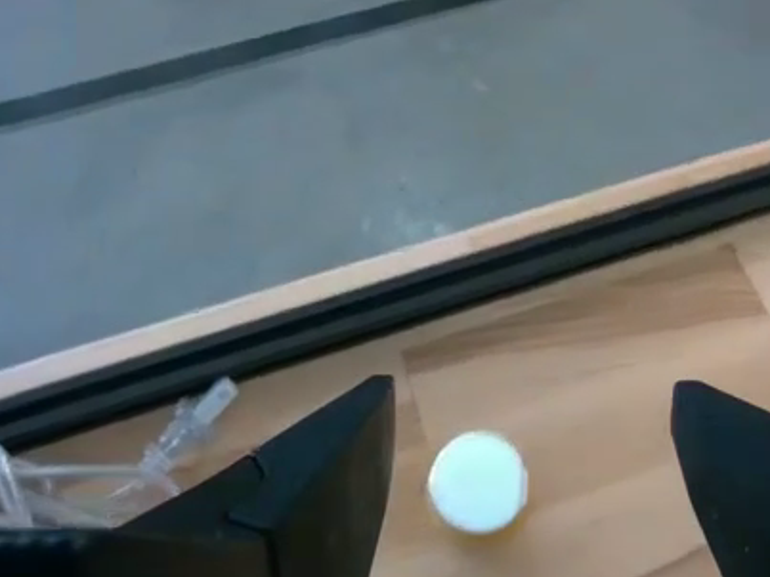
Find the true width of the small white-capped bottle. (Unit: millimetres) 27 mm
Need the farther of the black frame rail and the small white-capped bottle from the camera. The black frame rail
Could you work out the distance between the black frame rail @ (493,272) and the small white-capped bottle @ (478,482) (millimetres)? 132 mm
